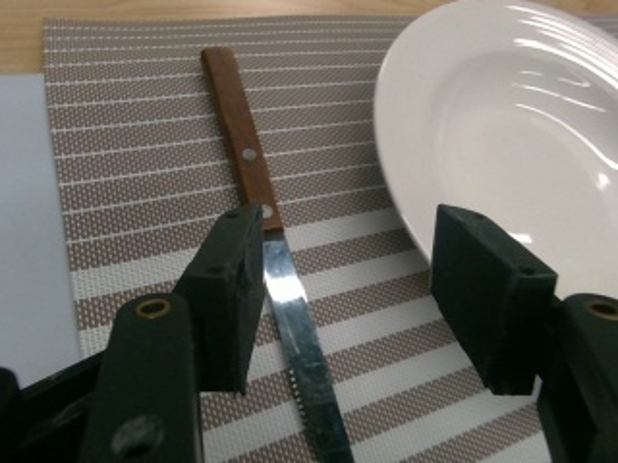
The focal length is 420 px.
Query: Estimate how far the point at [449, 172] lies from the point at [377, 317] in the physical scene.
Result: ~8.2 centimeters
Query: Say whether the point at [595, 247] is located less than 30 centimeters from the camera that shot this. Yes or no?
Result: yes
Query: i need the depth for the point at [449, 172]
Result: ~20.8 centimeters
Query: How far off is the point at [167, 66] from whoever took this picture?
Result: ~20.7 centimeters
